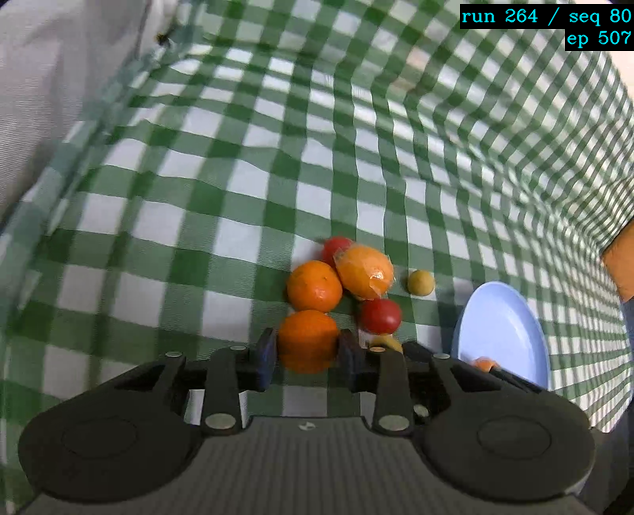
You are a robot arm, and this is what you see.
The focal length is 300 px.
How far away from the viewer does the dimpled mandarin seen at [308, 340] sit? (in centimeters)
Its depth is about 13.9 cm.
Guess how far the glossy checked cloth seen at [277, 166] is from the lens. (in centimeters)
About 26.5 cm from the camera.
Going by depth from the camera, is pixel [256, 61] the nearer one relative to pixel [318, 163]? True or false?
false
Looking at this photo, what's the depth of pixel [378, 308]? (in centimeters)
22.6 cm.
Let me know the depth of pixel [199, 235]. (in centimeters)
About 20.9 cm.
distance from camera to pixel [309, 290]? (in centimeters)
It's 20.1 cm away.
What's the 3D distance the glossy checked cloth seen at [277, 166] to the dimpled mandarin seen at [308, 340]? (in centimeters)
Just about 18.2 cm.
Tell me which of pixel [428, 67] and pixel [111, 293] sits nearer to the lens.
Pixel [111, 293] is the nearer one.
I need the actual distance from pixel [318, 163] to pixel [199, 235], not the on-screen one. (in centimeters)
roughly 14.5 cm
